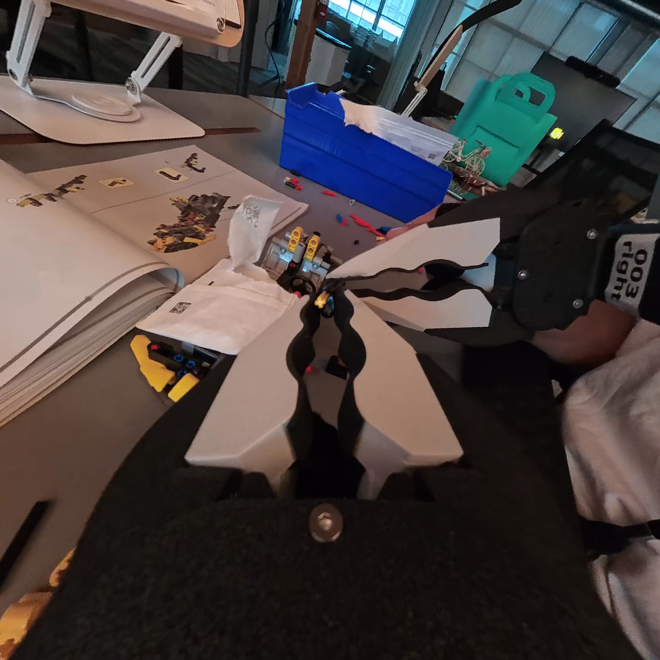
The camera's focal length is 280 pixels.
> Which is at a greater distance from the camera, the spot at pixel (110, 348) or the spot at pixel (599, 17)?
the spot at pixel (599, 17)
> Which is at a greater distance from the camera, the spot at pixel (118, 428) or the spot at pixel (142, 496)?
the spot at pixel (118, 428)
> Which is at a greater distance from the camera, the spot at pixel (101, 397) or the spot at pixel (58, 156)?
the spot at pixel (58, 156)
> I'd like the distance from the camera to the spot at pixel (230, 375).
8.7 centimeters
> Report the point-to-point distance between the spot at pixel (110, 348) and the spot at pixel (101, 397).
3.5 centimeters
